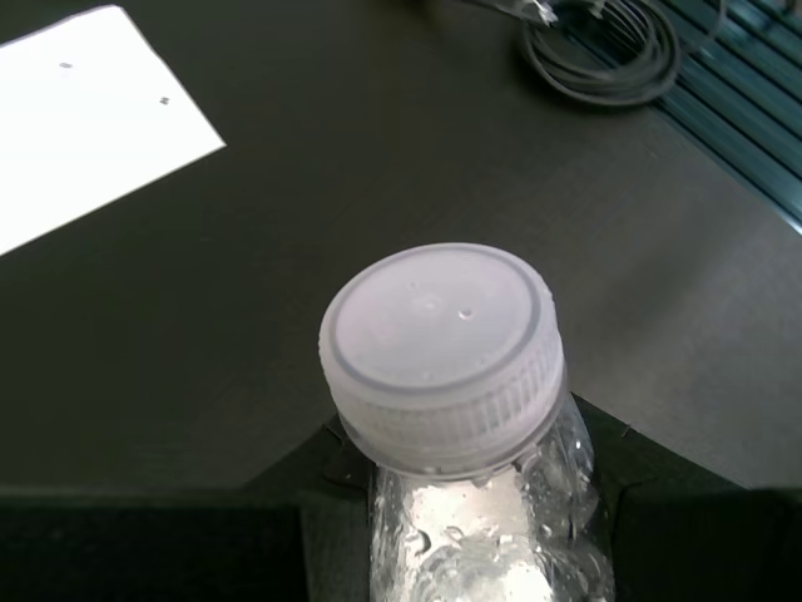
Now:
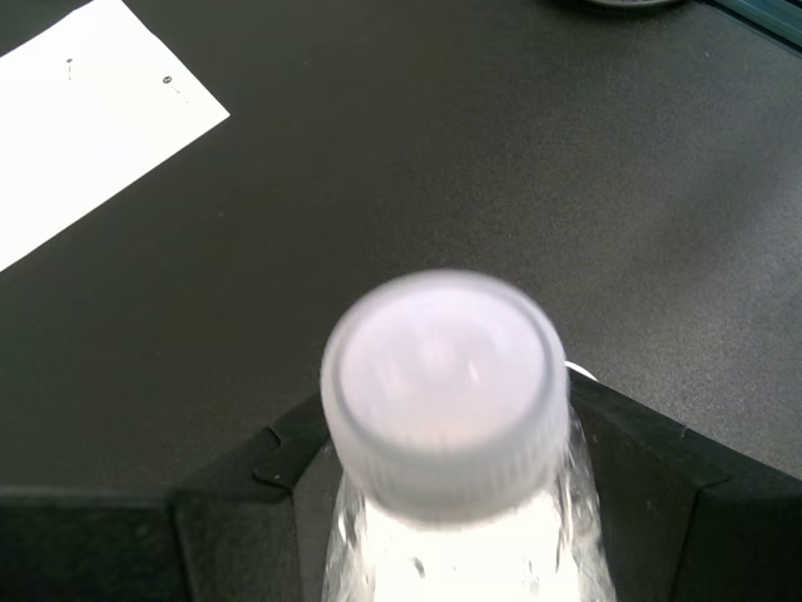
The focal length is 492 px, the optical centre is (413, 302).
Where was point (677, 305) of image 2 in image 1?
[610, 372]
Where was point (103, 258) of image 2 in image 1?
[83, 268]
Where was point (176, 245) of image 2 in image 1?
[159, 264]
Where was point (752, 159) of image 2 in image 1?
[682, 252]
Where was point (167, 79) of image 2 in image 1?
[164, 100]
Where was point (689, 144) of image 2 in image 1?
[633, 232]
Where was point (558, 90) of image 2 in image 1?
[527, 167]
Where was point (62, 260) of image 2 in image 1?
[39, 264]
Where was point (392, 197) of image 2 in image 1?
[372, 245]
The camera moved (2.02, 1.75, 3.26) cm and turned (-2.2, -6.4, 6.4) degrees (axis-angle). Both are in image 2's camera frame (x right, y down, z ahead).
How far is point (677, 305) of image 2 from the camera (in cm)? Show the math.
Same point in image 1: (610, 372)
Lens distortion: small
With the camera's turn undone = (610, 372) rotated by (2.2, 6.4, -6.4) degrees = (682, 329)
Shift in y = 329 - 305 = 24 px
Pixels from centre = 329 - 302 = 27 px
Depth = (focal length * move down - pixels from centre * move ahead) / shift = (492 * 1.75 - 27 * 3.26) / 24 = (861 - 88.02) / 24 = 772.98 / 24 = 32.2 cm
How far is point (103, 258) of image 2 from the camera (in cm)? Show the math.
Same point in image 1: (83, 268)
Lens distortion: small
With the camera's turn undone = (83, 268) rotated by (2.2, 6.4, -6.4) degrees = (154, 284)
Shift in x = 154 - 103 = 51 px
Pixels from centre = 154 - 413 = -259 px
Depth = (focal length * move right - pixels from centre * move ahead) / shift = (492 * 2.02 - (-259) * 3.26) / 51 = (993.84 - (-844.34)) / 51 = 1838.18 / 51 = 36.0 cm
